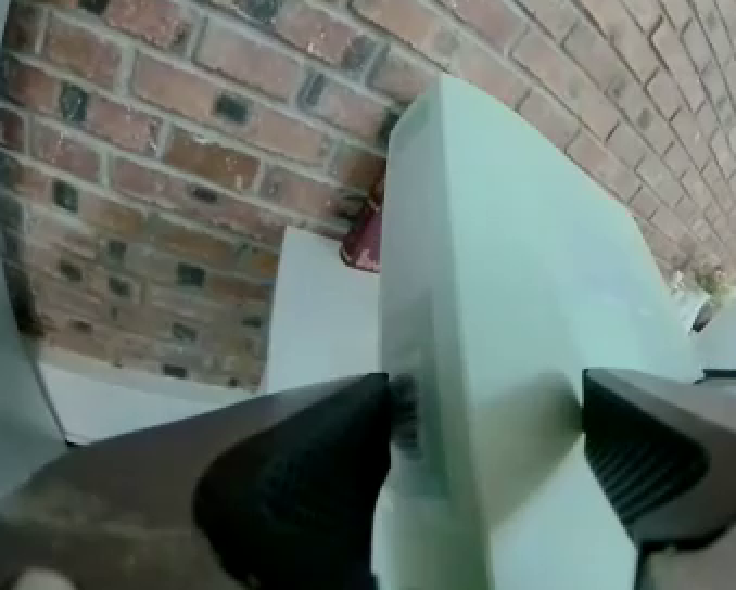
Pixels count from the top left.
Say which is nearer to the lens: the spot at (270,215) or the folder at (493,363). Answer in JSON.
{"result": "folder at (493,363)"}
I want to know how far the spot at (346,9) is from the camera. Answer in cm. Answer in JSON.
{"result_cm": 25.2}
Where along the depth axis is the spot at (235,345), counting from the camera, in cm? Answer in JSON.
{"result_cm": 57.2}
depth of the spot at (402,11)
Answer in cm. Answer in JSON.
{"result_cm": 25.4}
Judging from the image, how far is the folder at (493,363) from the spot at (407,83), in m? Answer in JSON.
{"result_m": 0.335}
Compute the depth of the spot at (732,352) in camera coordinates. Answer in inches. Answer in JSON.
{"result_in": 34.6}
